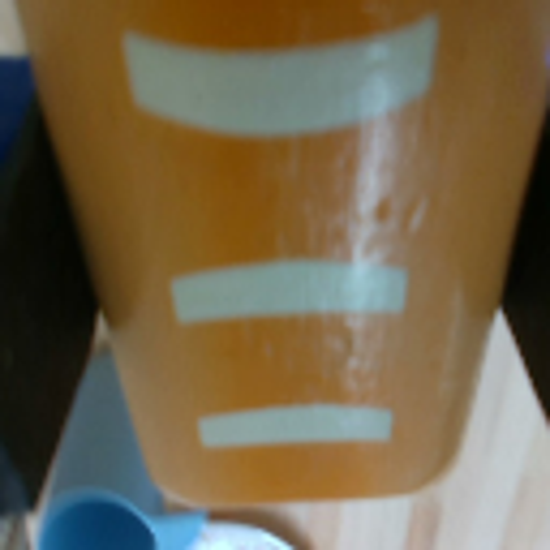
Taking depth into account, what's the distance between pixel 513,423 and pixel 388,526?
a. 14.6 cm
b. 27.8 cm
a
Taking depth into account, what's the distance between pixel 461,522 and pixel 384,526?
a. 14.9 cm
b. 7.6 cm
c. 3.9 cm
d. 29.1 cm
b
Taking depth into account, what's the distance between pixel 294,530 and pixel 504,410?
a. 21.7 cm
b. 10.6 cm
a
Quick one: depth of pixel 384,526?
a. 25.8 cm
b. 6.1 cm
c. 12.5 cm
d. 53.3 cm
d
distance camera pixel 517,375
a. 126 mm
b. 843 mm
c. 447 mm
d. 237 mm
c
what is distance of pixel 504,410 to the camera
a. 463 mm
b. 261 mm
a
